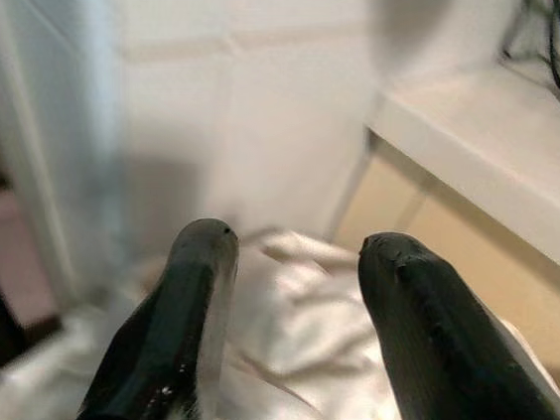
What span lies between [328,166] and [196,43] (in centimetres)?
17.8

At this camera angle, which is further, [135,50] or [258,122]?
[258,122]

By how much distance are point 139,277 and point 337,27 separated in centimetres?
19.6

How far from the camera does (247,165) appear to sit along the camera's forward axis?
26.4cm

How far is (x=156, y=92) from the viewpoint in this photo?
18.3 cm

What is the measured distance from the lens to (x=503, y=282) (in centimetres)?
29.8

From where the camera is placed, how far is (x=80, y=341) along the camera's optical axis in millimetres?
215

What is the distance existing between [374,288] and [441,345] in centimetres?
2.8

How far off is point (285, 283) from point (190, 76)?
0.416 ft

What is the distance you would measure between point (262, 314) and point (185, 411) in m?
0.159

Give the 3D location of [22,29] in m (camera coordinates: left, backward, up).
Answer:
(0.137, -0.208, 0.096)

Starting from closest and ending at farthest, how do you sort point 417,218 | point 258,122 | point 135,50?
point 135,50
point 258,122
point 417,218

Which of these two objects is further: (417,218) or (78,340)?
(417,218)

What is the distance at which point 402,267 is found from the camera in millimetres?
78

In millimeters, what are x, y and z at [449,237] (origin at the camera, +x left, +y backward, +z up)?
(-133, -319, -22)

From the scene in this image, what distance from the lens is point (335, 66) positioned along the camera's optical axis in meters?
0.251

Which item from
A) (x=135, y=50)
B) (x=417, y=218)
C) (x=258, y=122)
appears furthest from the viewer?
(x=417, y=218)

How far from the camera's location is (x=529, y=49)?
0.395 m

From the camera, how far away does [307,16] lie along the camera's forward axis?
20.9cm

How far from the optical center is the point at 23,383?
0.667 feet

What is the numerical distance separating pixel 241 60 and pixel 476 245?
8.66 inches

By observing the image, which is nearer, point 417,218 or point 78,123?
point 78,123

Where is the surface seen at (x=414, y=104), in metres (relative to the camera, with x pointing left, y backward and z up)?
(-0.100, -0.303, 0.079)
